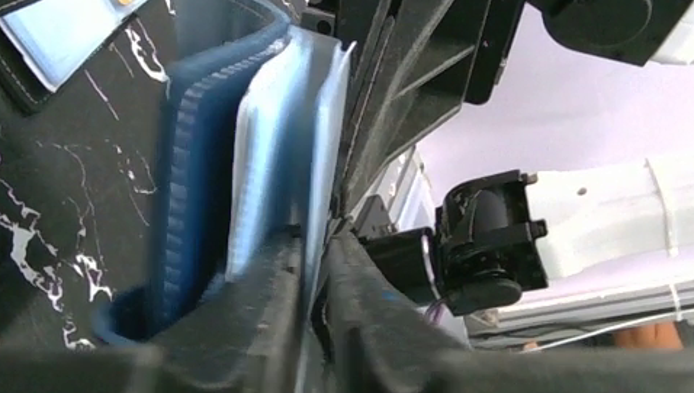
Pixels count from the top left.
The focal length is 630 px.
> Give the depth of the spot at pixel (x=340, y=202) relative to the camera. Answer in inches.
6.9 in
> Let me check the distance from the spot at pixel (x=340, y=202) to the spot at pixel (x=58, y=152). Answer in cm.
14.2 cm
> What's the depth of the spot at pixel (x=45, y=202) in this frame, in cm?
24.2 cm
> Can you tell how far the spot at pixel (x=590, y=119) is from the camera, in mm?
718 mm
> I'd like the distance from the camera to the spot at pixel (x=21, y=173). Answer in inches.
9.2 in
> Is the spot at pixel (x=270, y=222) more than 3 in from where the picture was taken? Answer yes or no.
yes
